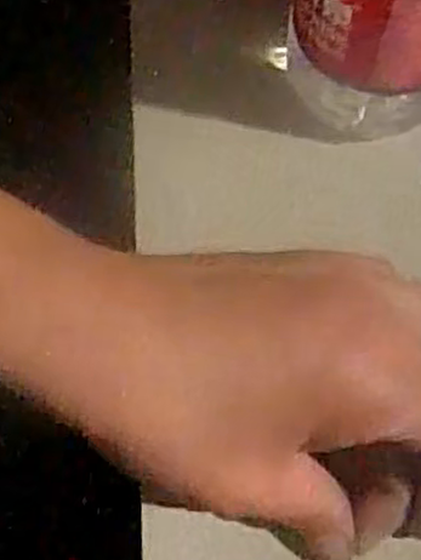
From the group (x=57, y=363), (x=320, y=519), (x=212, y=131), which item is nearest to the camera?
(x=57, y=363)

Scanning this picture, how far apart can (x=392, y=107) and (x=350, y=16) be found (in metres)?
0.067

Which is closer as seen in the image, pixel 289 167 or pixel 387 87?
pixel 387 87

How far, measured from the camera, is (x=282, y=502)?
0.236 m

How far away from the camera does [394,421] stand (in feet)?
0.711

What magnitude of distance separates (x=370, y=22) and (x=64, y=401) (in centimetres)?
13.8

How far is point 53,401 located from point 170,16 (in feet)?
0.625

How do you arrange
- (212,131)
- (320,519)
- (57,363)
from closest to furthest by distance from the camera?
(57,363) < (320,519) < (212,131)

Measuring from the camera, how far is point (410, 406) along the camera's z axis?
21.7cm

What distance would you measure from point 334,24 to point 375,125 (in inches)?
2.47

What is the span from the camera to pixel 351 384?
21.3 cm

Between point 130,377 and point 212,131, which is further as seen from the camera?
point 212,131

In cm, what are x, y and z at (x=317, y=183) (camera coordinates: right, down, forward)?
(4.1, -3.8, 33.1)

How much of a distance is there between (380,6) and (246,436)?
12.4 centimetres

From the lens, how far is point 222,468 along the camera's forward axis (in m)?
0.219

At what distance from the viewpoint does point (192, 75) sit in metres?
0.331

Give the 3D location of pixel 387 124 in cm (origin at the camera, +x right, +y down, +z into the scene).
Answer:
(6.4, -5.7, 30.9)

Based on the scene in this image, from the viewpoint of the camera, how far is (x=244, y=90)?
0.325 m

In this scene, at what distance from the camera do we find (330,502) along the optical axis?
25.3 centimetres

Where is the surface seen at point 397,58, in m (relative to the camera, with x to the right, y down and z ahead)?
(0.057, -0.068, 0.260)

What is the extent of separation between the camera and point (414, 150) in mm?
313

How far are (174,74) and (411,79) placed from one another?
0.101m
